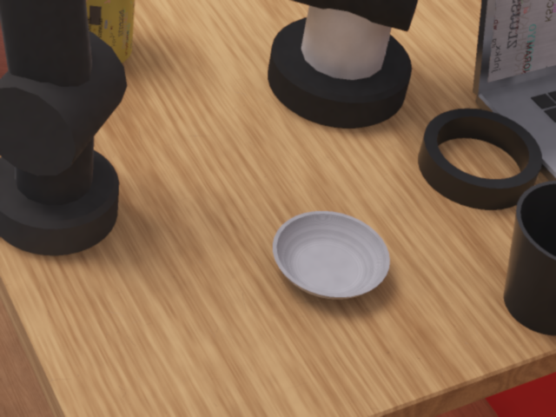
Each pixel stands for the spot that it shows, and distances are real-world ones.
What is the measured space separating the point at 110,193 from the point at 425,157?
26.2 centimetres

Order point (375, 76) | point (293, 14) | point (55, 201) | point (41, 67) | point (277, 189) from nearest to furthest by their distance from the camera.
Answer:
1. point (41, 67)
2. point (55, 201)
3. point (277, 189)
4. point (375, 76)
5. point (293, 14)

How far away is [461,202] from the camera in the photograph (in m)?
0.96

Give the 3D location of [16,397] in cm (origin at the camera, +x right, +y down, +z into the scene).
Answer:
(-39.4, 28.5, 183.0)

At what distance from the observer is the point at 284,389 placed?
81.0 cm

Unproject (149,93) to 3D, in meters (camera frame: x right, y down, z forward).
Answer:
(-0.107, -0.096, 1.013)

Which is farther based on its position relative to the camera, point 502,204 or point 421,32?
point 421,32

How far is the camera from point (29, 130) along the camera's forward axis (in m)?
0.80

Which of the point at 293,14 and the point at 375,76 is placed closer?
the point at 375,76

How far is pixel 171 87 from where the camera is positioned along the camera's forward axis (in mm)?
1023

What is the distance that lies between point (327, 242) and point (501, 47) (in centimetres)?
26.1

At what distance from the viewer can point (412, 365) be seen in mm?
840

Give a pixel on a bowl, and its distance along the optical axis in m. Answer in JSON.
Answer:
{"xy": [331, 254], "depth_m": 0.901}

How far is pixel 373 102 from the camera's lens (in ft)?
3.27

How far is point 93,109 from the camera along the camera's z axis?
2.639 feet

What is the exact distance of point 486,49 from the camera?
103.4 centimetres

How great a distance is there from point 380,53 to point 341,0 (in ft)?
0.25

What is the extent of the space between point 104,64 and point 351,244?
9.03 inches
